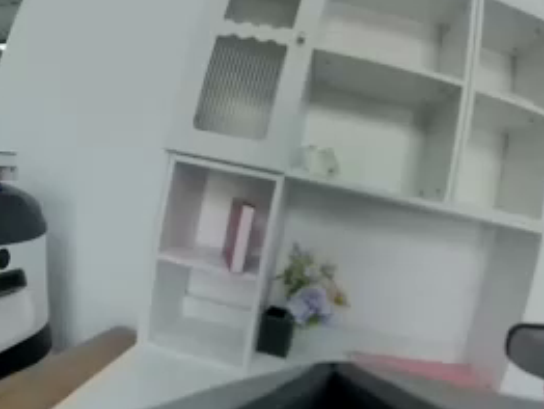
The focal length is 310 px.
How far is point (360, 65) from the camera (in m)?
0.748
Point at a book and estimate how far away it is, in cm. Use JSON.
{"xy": [241, 212], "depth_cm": 70.0}
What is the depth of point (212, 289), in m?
0.954
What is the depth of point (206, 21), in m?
0.688
